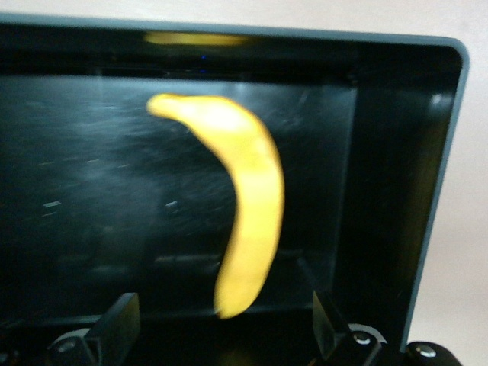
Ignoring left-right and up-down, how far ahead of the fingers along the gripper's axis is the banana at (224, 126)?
48 mm along the approach axis.
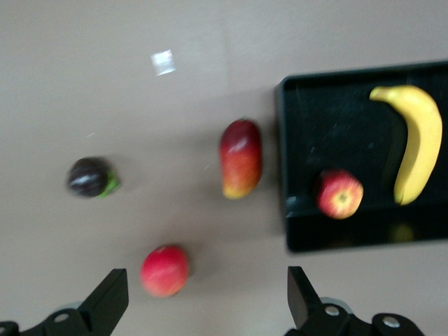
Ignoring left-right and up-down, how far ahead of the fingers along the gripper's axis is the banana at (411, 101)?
233 mm along the approach axis.
